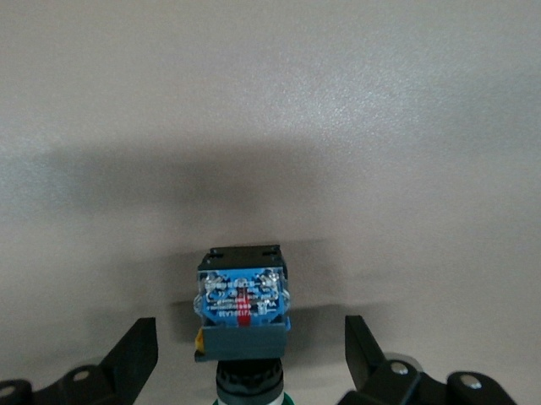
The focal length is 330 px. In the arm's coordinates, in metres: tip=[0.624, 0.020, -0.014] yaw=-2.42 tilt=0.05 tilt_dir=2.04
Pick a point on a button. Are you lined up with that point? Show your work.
Button: at (243, 308)
Where the gripper would land: (251, 322)
Error right in the picture ≈ 0.000 m
Error up in the picture ≈ 0.027 m
Picture right, in the arm's axes = (cos(yaw), sin(yaw)) = (cos(-2.42), sin(-2.42)) = (-0.751, -0.661)
Picture up, in the arm's axes = (-sin(yaw), cos(yaw)) = (0.661, -0.751)
Move = error right × picture right + error up × picture up = 0.000 × (-0.751, -0.661) + 0.027 × (0.661, -0.751) = (0.018, -0.020) m
New position = tip + move = (0.624, 0.020) + (0.018, -0.020) = (0.642, 0.000) m
Length of the move = √(0.018² + (-0.020)²) = 0.027 m
Lined up (within 0.02 m)? 0.027 ≥ 0.02, so no
